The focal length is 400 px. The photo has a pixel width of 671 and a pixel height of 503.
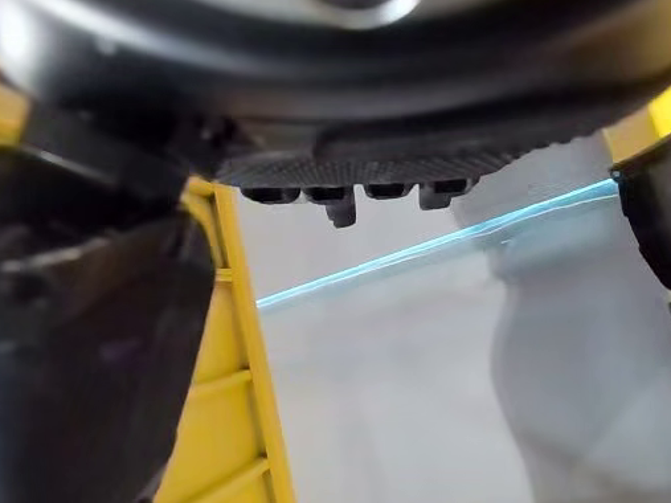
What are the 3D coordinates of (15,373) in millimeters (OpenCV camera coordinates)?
(-36, 14, 43)

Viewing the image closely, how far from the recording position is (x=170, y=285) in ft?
0.194

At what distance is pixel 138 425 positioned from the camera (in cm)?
5.9

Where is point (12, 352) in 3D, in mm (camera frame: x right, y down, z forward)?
(-36, 11, 43)

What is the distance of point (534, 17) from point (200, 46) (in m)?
0.041

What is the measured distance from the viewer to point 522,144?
2.54 inches

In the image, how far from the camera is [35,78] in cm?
5.5

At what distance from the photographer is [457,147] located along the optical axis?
65mm

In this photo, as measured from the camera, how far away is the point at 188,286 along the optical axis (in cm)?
6.3

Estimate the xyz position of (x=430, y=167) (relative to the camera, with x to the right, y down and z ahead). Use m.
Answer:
(0.017, -0.015, 0.074)

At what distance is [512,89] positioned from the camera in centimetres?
5.5

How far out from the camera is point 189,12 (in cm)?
4.9

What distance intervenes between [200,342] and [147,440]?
0.057 feet

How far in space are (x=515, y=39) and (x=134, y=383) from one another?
6.9 cm

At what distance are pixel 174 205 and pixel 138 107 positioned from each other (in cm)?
1.4

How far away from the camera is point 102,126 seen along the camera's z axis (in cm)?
5.6

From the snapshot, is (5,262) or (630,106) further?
(630,106)
